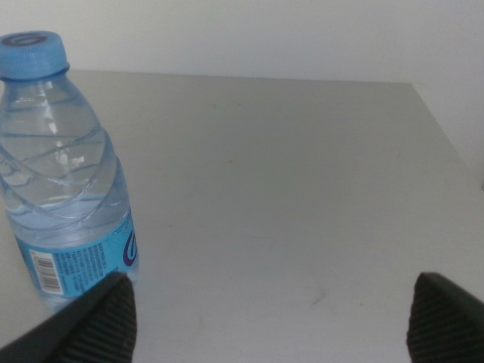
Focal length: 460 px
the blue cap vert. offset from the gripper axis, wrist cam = up: 5.4 cm
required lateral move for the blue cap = left
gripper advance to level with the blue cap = 10.9 cm
